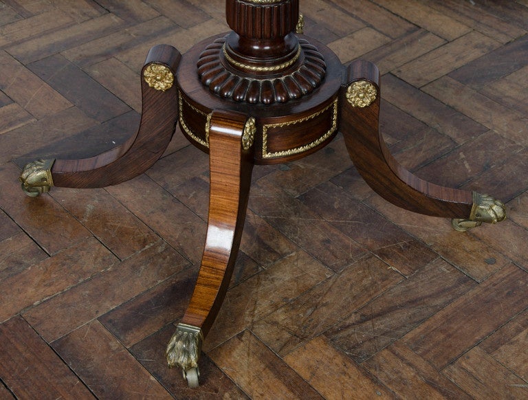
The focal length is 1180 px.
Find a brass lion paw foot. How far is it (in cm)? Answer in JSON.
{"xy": [185, 352], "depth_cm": 170.4}
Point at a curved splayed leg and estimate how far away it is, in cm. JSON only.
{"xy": [218, 235], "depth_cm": 178.2}
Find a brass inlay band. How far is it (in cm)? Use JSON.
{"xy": [261, 67], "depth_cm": 177.7}
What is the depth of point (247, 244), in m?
1.972
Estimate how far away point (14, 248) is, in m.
1.950
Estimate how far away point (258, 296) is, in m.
1.877
